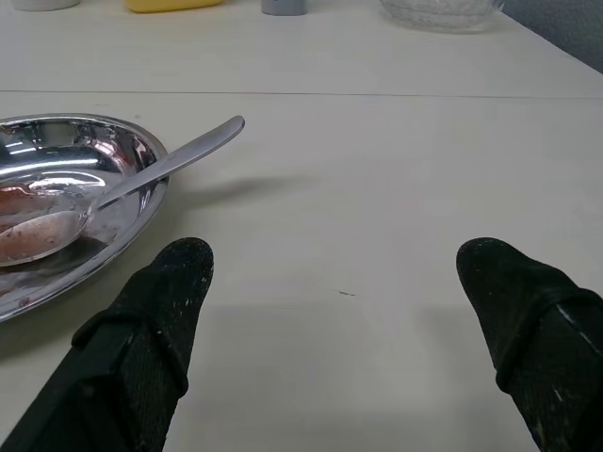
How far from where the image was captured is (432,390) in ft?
0.40

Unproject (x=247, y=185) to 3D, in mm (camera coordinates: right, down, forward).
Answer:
(-29, -24, 216)

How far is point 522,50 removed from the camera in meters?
0.44

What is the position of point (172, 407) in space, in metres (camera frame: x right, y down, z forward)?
(-0.025, 0.037, 0.075)

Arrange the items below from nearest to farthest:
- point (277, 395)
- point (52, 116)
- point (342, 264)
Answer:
point (277, 395) < point (342, 264) < point (52, 116)

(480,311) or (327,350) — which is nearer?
(480,311)

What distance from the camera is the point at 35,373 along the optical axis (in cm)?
12.6

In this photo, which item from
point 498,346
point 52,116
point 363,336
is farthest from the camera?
point 52,116

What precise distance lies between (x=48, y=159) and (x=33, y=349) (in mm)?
127

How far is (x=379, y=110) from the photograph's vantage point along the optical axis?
301mm

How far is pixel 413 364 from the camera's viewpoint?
0.13m

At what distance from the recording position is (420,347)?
13.6 cm

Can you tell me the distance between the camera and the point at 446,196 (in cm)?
21.4

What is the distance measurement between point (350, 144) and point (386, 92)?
10.6 cm

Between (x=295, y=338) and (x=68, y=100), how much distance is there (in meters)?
0.29

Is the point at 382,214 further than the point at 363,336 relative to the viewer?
Yes

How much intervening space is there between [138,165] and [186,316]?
14.6cm

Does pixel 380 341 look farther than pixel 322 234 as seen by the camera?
No

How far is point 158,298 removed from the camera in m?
0.07

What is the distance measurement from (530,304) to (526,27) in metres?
0.60

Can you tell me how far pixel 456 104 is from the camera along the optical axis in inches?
12.44

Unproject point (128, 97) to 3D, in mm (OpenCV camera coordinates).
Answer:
(-140, -107, 307)

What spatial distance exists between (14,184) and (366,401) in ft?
0.71
